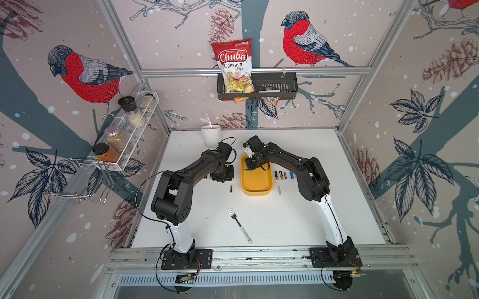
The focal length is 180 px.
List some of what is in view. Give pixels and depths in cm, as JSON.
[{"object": "clear acrylic spice rack", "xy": [134, 112], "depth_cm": 77.1}, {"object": "small clear spice jar", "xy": [147, 100], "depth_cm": 88.4}, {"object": "white ceramic cup", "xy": [211, 136], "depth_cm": 108.2}, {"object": "silver metal fork", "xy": [232, 214], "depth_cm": 86.9}]
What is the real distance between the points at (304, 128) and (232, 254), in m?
0.90
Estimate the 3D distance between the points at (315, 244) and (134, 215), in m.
0.88
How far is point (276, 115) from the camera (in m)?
1.23
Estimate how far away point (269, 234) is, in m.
0.81
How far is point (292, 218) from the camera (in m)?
0.86
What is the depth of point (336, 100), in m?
1.14
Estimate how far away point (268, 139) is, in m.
1.19
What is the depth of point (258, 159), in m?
0.80
